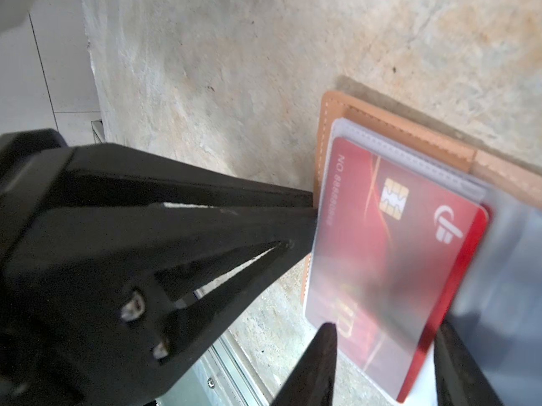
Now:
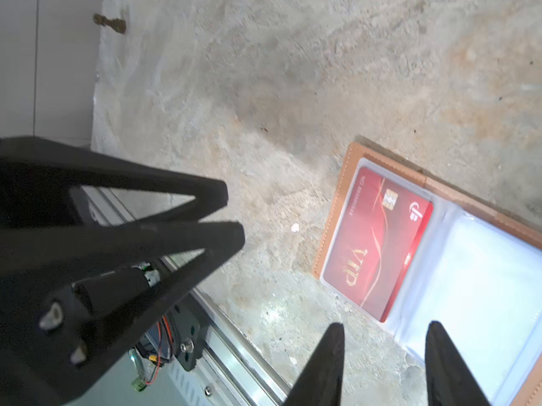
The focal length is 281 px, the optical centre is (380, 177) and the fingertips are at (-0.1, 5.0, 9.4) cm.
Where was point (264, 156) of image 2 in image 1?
[217, 126]
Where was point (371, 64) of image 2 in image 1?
out of view
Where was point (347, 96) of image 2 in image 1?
[290, 18]
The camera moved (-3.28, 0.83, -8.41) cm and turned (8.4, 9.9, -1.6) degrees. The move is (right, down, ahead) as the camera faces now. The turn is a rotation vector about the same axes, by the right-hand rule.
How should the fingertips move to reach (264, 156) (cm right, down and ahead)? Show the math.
In image 1: (217, 126)
Lens distortion: small
Without the rotation = (217, 126) rotated by (-8.4, -9.9, 1.6) degrees = (149, 158)
Disparity in x = 149 − 264 = -115 px
Pixels from centre = 149 − 380 = -231 px
Depth = (focal length × move right − pixels from centre × move ahead) / disparity = (281 × (-3.28) − (-231) × (-8.41)) / (-115) = (-921.68 − 1942.71) / (-115) = -2864.39 / (-115) = 24.9 cm
Right of the camera = (x − centre x) × depth / focal length = (264 − 380) × 24.9 / 281 = -10.3 cm
Down from the camera = (y − centre y) × depth / focal length = (156 − 177) × 24.9 / 281 = -1.9 cm
Offset = (right, down, depth) − fingertips = (-10.3, -1.9, 24.9) − (-0.1, 5.0, 9.4) = (-10.2, -6.9, 15.5) cm
Between the fingers? no
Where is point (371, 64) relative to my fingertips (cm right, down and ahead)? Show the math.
In image 1: out of view, so can't triangulate
Depth by eye ≈ 19.1 cm
Right of the camera ≈ -0.7 cm
Down from the camera ≈ -7.2 cm
Offset = (right, down, depth) − fingertips = (-0.7, -7.2, 19.1) − (-0.1, 5.0, 9.4) = (-0.6, -12.2, 9.7) cm
Between the fingers? no
